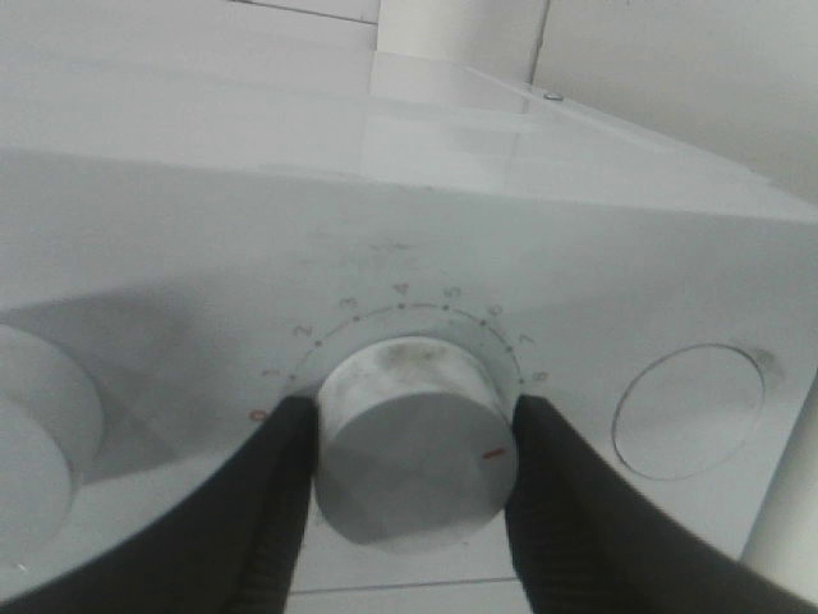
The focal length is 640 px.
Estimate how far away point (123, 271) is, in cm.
10.3
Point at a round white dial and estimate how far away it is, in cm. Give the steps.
Position in the image: (410, 454)
Opposite edges: (416, 337), (416, 550)
Size in the image = 550 − 337 = 213 px
Actual size ≈ 3.8 cm
Distance = focal length × actual size ÷ size in the image = 640 × 3.8 ÷ 213 = 11.4 cm
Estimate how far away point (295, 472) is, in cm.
10.1
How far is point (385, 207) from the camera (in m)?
0.104
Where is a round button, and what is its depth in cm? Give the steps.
Position in the image: (690, 411)
Opposite edges: (615, 453), (761, 369)
Size in the image = √((761 − 615)² + (453 − 369)²) = 168 px
Actual size ≈ 3.4 cm
Distance = focal length × actual size ÷ size in the image = 640 × 3.4 ÷ 168 = 13.0 cm
